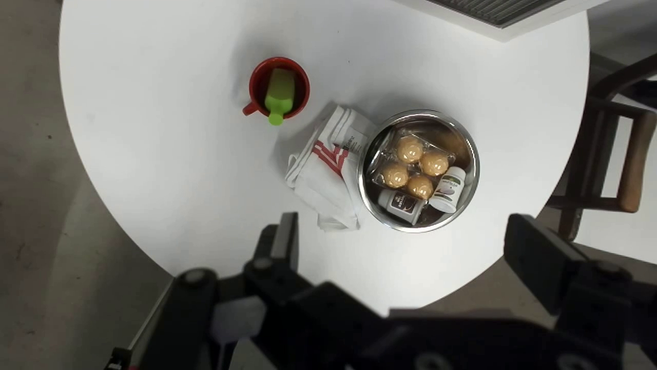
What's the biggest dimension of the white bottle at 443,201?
76mm
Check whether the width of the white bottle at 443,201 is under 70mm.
Yep
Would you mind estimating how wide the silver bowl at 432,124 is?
190mm
